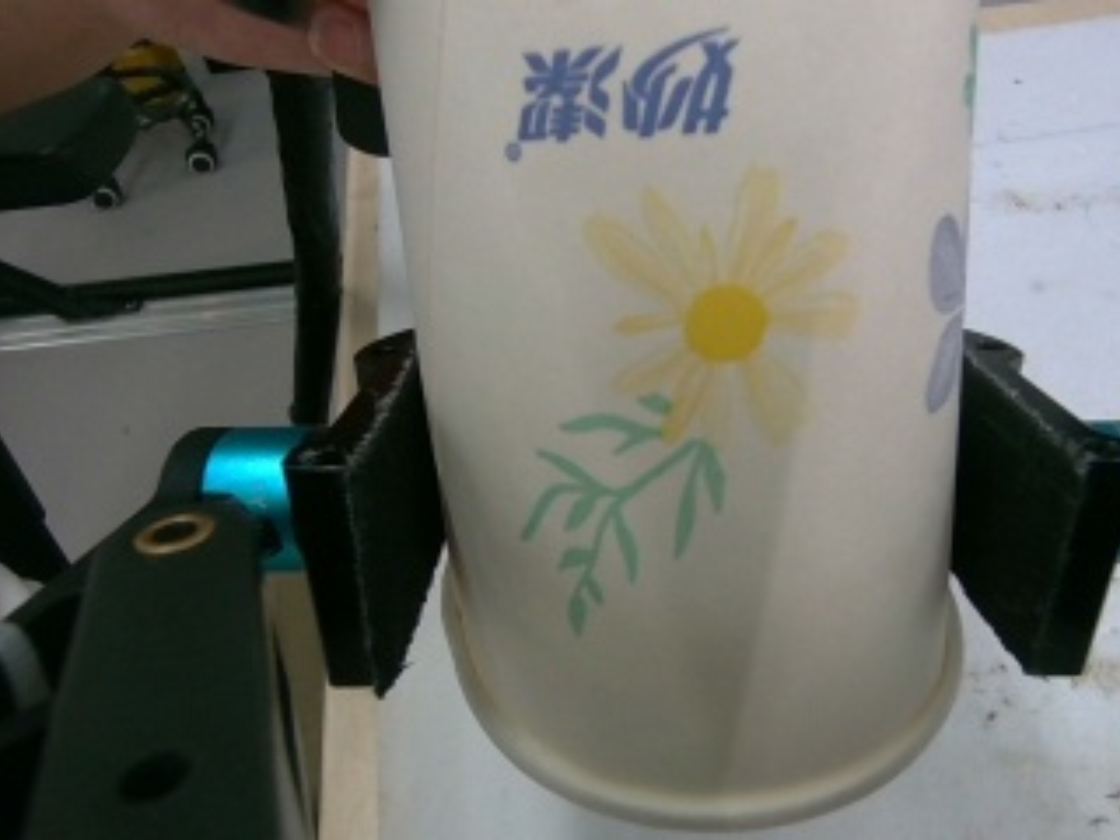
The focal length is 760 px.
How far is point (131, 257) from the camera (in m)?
1.612
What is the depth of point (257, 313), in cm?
140.4
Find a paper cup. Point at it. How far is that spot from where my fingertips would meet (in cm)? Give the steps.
Where the fingertips would meet: pixel (678, 463), depth ≈ 11.2 cm
Paper cup: pixel (684, 166), depth ≈ 6.6 cm
Ahead = object depth − fingertip depth = 6.6 − 11.2 = -4.6 cm
Right of the fingertips ≈ -0.3 cm
Down from the fingertips ≈ -2.9 cm
Straight-line distance = √(ahead² + right² + down²) = √((-4.6)² + (-0.3)² + (-2.9)²) = 5.4 cm
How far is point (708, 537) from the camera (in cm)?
7.6
